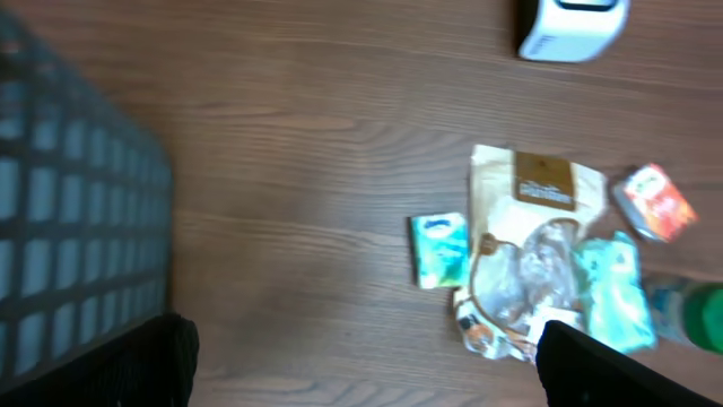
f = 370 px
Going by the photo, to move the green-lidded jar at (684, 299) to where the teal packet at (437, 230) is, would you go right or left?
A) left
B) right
A
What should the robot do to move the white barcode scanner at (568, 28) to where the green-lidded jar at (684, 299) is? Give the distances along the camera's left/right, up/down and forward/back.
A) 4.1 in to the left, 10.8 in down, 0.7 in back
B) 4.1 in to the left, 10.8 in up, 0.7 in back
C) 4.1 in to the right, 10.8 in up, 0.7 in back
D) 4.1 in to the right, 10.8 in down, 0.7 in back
D
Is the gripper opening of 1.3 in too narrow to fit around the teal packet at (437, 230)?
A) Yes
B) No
A
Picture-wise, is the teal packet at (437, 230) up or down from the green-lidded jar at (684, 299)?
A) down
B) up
B
